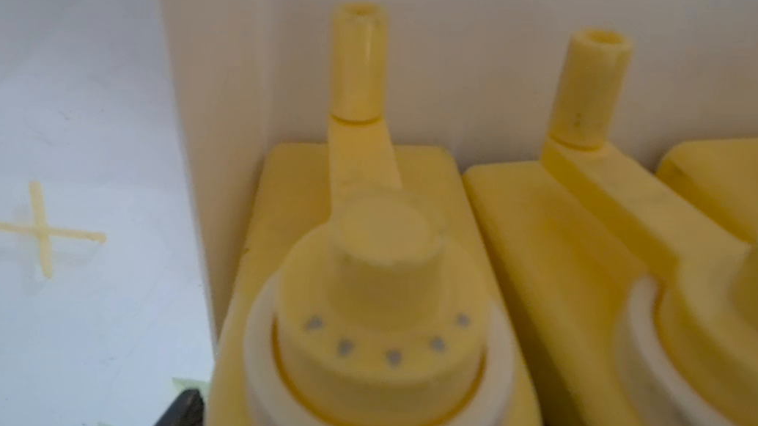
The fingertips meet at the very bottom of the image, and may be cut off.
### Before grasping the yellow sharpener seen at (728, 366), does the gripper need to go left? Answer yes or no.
No

